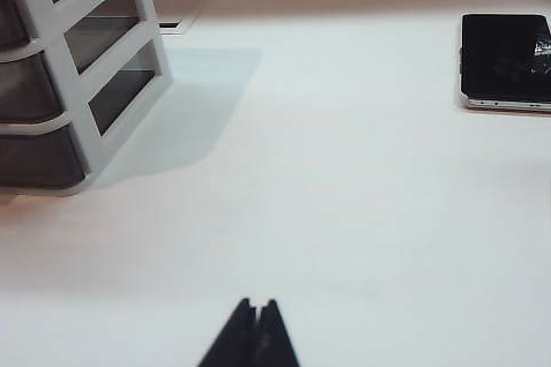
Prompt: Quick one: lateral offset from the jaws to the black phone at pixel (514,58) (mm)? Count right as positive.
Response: 171

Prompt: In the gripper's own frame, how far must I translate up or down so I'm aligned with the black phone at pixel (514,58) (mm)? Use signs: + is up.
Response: -104

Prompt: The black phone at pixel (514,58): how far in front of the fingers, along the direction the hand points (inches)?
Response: 13.3

